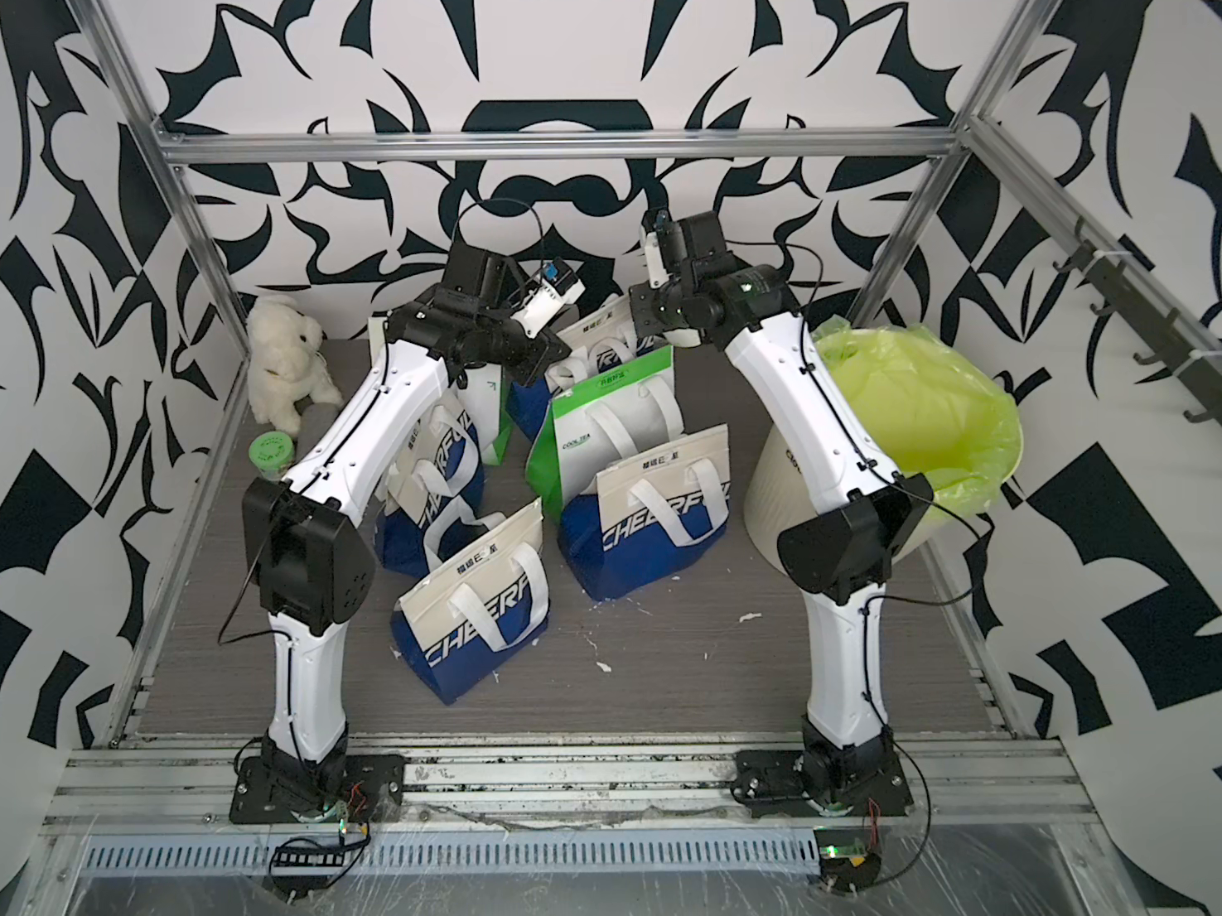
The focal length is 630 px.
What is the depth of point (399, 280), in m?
1.182
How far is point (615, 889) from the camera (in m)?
0.692
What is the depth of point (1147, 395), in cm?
68.4
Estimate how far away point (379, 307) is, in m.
1.221
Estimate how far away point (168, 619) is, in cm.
90.7
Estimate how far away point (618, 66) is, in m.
0.891
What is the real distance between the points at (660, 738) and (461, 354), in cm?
56.3
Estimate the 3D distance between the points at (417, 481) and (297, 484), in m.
0.278
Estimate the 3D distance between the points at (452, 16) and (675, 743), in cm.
99.7
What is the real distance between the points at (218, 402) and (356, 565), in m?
0.795
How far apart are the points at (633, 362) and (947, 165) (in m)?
0.609
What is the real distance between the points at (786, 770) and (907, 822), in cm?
13.6
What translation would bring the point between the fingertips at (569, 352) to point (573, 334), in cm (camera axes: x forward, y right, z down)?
-1.8, 0.4, -2.2
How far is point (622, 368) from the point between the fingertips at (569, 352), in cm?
7.6
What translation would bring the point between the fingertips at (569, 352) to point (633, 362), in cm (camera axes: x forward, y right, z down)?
1.5, 8.8, 1.2
